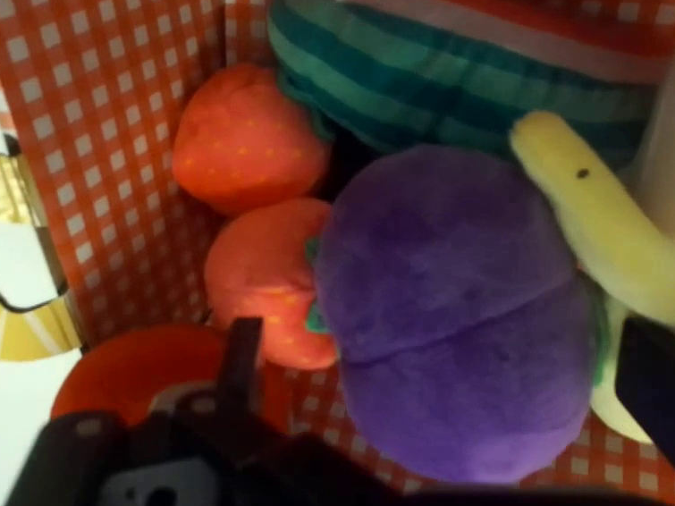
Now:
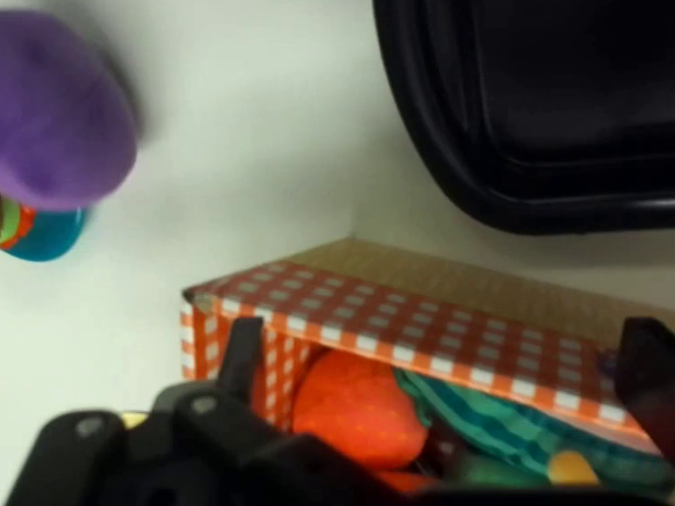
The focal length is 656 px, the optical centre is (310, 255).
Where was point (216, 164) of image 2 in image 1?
out of view
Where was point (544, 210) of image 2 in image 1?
out of view
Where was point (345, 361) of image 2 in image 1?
[218, 79]
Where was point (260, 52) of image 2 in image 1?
out of view
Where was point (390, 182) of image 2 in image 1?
out of view
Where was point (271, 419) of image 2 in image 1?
[142, 167]
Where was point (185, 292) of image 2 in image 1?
out of view
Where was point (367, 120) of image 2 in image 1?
out of view
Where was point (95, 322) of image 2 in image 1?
out of view
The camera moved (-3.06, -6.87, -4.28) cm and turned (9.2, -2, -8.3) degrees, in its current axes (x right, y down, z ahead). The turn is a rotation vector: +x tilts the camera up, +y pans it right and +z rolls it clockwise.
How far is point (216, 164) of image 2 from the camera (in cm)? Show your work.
In image 1: out of view, so can't triangulate
Depth ≈ 30.1 cm
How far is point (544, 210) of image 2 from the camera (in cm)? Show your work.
In image 1: out of view, so can't triangulate
Depth ≈ 22.2 cm
